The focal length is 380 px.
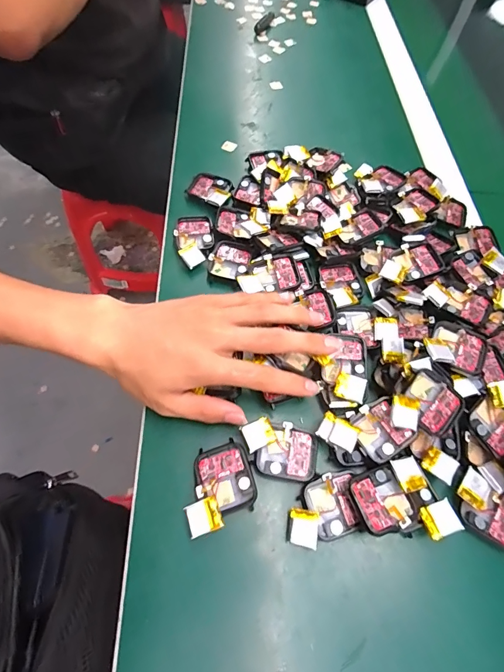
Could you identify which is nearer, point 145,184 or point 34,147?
point 34,147

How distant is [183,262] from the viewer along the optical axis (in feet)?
1.15

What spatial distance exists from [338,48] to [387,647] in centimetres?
70.1

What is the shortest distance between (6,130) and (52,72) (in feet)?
0.39

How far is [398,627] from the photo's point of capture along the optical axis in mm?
244

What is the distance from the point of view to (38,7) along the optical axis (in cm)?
35.4

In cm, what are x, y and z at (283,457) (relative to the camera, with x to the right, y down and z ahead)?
(2.3, 8.8, 28.1)

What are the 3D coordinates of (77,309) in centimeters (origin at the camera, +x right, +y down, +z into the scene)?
(-13.0, -2.1, 28.3)

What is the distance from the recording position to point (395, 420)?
0.844ft

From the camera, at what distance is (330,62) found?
0.53m

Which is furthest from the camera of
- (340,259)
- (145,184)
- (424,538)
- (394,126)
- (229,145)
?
(145,184)

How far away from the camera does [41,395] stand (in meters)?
1.04

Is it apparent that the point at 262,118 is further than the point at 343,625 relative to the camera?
Yes

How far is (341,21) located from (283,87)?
0.739 feet

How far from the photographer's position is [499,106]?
194.3cm

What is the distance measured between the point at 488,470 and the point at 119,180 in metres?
0.71

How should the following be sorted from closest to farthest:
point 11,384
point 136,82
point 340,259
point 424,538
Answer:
point 424,538, point 340,259, point 136,82, point 11,384

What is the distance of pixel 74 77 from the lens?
55.7 centimetres

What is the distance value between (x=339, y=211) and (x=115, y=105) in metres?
0.46

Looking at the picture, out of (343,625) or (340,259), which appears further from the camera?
(340,259)

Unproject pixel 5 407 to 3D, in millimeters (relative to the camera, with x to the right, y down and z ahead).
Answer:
(-655, 185, 1028)

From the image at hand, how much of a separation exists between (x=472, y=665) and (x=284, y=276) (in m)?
0.29

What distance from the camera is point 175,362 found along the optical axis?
264mm
